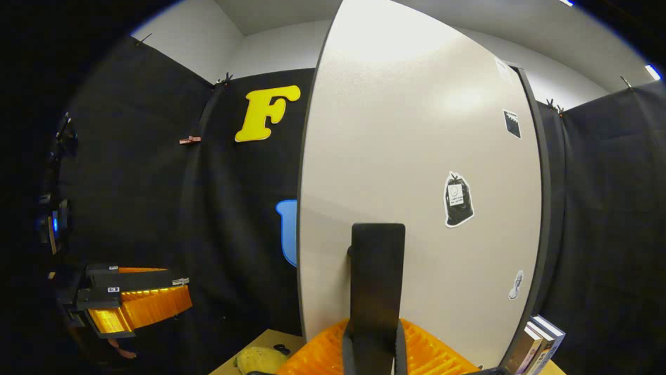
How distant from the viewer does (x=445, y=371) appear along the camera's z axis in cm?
5.3

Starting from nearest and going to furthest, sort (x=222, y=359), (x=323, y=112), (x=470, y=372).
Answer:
(x=470, y=372), (x=323, y=112), (x=222, y=359)

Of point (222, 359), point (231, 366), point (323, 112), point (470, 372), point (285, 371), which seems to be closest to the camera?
point (470, 372)

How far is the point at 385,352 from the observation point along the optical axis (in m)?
0.100

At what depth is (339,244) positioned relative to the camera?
0.148m

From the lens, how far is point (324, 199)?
0.154 meters

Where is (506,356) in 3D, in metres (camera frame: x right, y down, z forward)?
(0.291, 0.328, 0.194)

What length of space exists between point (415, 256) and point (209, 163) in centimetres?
98.6

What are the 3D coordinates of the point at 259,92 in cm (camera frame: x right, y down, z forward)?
(-35.8, -50.4, 93.3)

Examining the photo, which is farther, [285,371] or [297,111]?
[297,111]

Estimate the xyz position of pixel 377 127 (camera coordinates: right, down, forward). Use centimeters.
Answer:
(3.4, -5.5, 17.3)

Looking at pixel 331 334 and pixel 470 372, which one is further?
pixel 331 334

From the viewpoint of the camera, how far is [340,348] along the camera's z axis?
3.53 inches

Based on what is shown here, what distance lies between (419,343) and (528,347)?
0.579 meters

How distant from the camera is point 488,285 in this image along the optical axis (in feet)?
0.597

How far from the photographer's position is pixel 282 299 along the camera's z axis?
2.523 feet

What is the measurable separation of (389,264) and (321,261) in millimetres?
49

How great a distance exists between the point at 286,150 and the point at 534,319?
107.0cm

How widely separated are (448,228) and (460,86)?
189 mm

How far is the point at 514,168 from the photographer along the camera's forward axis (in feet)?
0.695

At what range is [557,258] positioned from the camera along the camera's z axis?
1.950ft

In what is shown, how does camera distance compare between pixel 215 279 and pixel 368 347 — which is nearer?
pixel 368 347

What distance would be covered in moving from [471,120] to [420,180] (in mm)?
114
